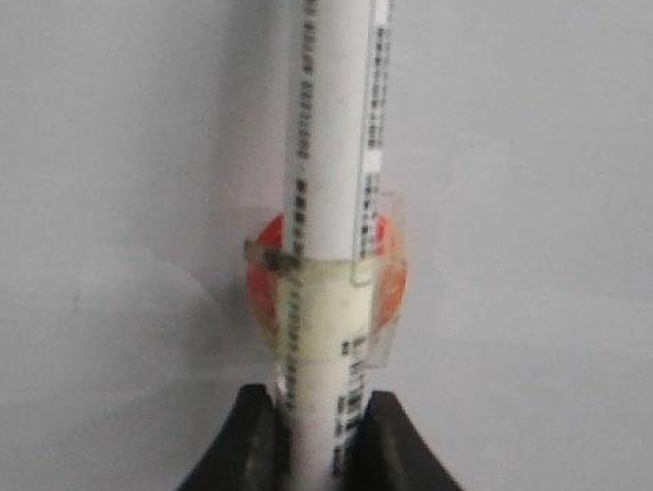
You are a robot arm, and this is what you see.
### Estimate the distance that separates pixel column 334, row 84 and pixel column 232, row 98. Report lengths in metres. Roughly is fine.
~0.04 m

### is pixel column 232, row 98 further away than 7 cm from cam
Yes

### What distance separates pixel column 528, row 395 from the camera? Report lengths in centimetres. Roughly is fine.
~16 cm

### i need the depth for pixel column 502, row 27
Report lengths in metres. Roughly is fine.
~0.13 m

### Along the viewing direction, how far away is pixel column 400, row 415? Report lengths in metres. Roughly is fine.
~0.10 m

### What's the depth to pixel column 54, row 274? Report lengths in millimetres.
~131 mm

